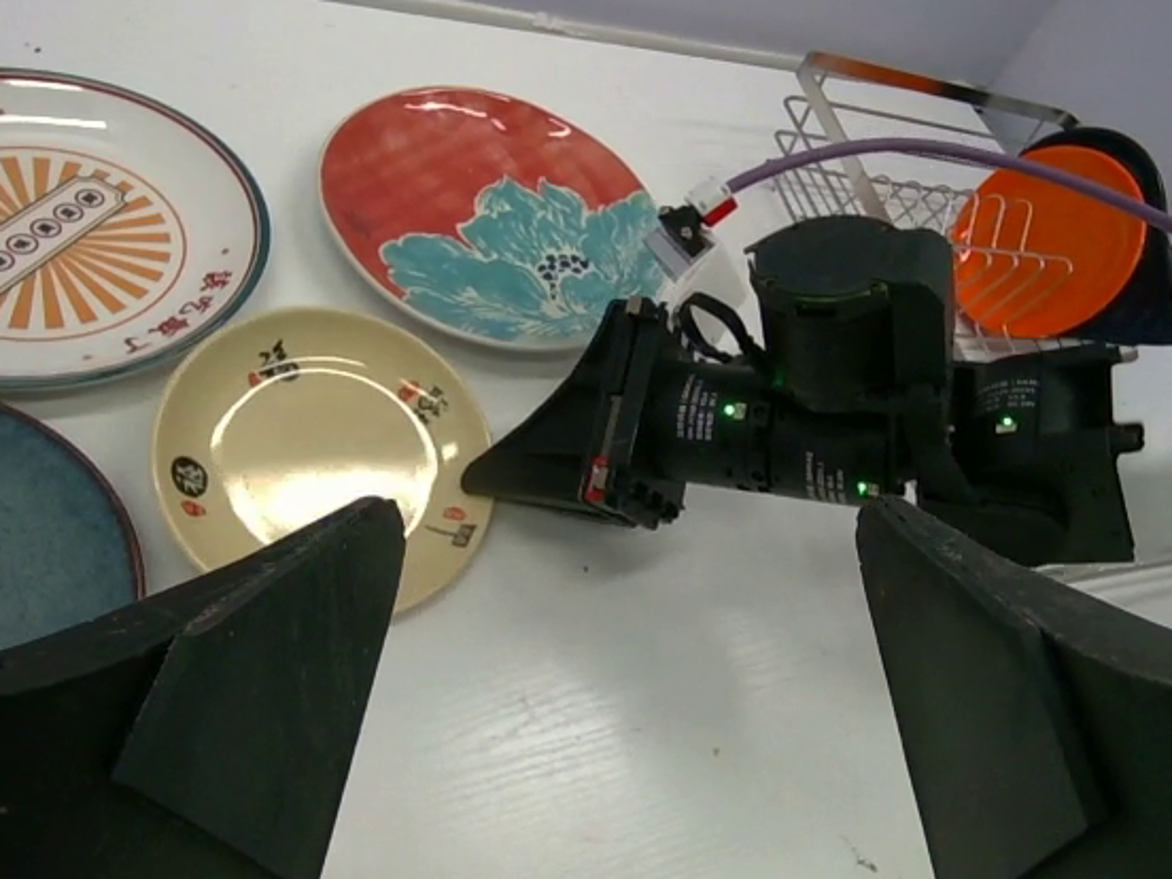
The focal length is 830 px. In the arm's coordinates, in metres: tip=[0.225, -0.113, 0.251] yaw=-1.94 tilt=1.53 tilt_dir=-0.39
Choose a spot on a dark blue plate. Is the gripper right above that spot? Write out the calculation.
Dark blue plate: pixel (58, 559)
Going straight down, the gripper lands at: (418, 798)
Offset right in the image ~ -0.152 m
Offset up in the image ~ 0.072 m
Image right, in the arm's axes = (cos(yaw), sin(yaw)) = (cos(-1.94), sin(-1.94)) = (-0.361, -0.933)
Image up, in the arm's axes = (-sin(yaw), cos(yaw)) = (0.933, -0.361)
Move = offset right * image right + offset up * image up = -0.152 * (-0.361, -0.933) + 0.072 * (0.933, -0.361) = (0.122, 0.116) m
Target = tip + move = (0.225, -0.113) + (0.122, 0.116) = (0.347, 0.003) m
Distance to move = sqrt(0.122**2 + 0.116**2) = 0.168 m
Lined up (within 0.02 m)? 0.168 >= 0.02, so no
